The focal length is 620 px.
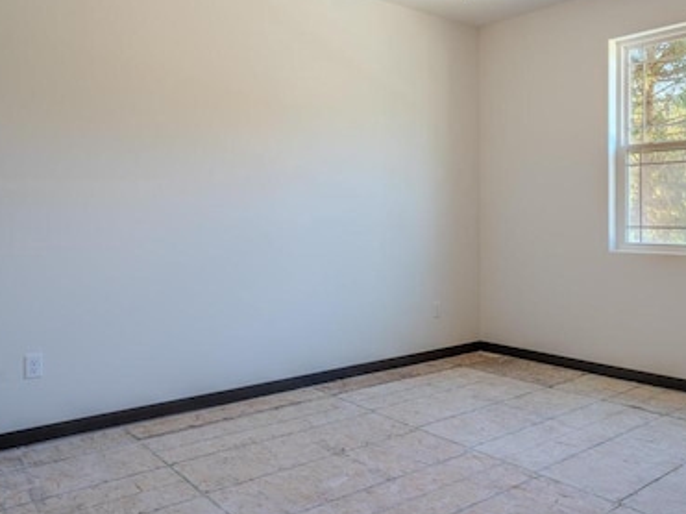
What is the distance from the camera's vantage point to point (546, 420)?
10.9 ft

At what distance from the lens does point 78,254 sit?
335cm

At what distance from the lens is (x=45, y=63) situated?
3.21 m

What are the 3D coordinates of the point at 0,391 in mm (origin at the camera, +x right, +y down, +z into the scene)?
(-1598, 625, 3189)

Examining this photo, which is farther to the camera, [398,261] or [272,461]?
[398,261]

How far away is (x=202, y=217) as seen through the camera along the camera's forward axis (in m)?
3.72

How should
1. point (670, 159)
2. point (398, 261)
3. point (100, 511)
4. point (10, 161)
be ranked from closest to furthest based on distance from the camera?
point (100, 511), point (10, 161), point (670, 159), point (398, 261)

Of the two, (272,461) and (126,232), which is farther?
(126,232)

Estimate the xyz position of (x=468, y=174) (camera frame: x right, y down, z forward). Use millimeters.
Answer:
(1042, -681, 4982)

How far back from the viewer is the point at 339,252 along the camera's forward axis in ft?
14.1

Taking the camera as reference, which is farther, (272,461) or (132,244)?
(132,244)

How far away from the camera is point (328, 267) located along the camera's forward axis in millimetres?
4239

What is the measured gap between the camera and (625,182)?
4064 millimetres

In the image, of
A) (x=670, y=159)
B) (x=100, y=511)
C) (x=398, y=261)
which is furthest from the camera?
(x=398, y=261)

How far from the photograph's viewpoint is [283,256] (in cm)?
404

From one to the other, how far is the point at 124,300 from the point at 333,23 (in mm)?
2213

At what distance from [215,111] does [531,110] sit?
2356 millimetres

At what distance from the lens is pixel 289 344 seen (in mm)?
4085

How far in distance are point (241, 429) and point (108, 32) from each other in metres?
2.20

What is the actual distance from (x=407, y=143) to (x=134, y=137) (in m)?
1.97

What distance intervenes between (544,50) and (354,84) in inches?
57.7

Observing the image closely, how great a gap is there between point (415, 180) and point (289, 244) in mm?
1182

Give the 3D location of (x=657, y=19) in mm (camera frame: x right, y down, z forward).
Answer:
(2020, -1529, 3696)
